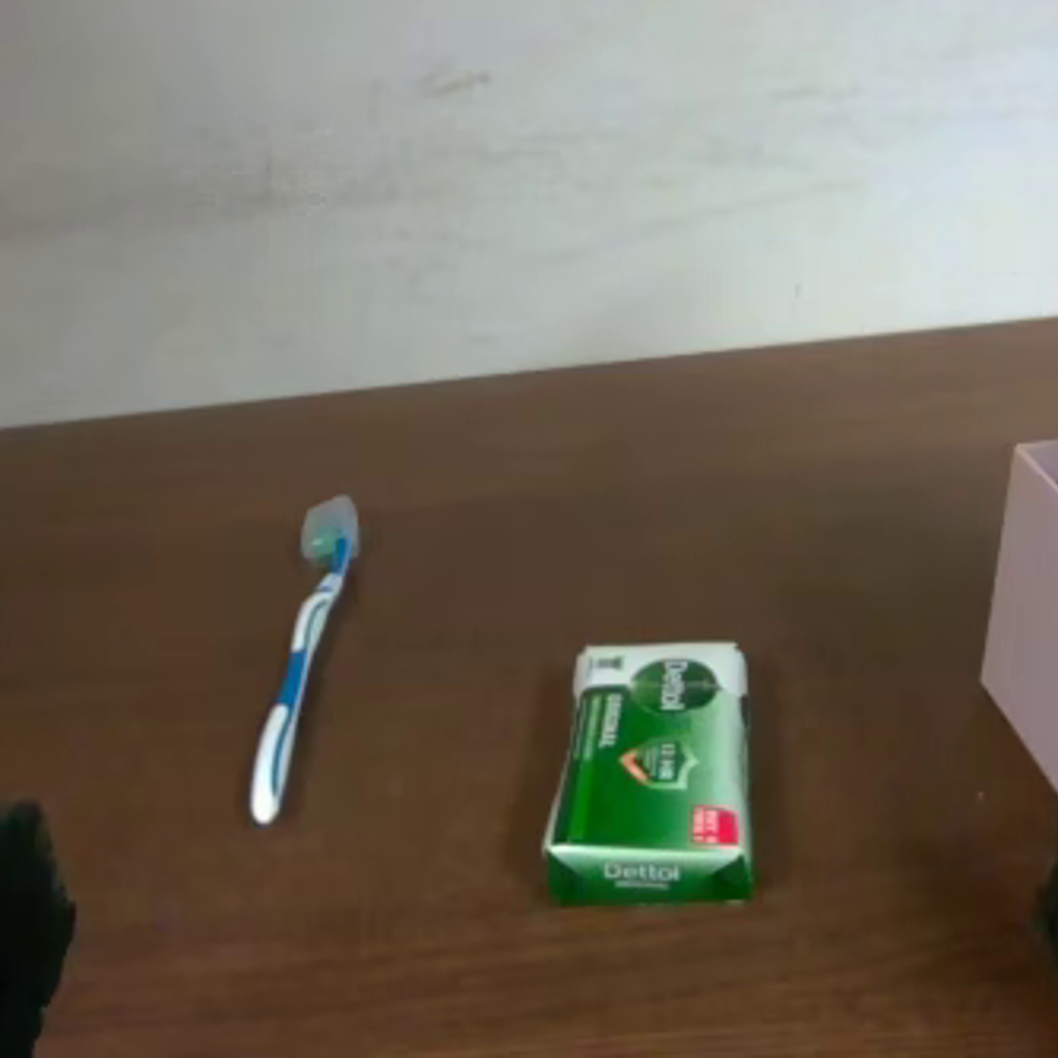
Question: 7 centimetres wide hole, the green packet seen at x=647, y=825 pass or not
Options: No | Yes
Answer: Yes

Question: Estimate depth: the green packet seen at x=647, y=825.
Options: 18.6 centimetres | 12.3 centimetres | 28.1 centimetres | 8.2 centimetres
Answer: 28.1 centimetres

Question: Estimate the camera's range to the toothbrush seen at x=331, y=536.
Options: 29.7 centimetres | 46.2 centimetres | 19.1 centimetres | 71.9 centimetres
Answer: 46.2 centimetres

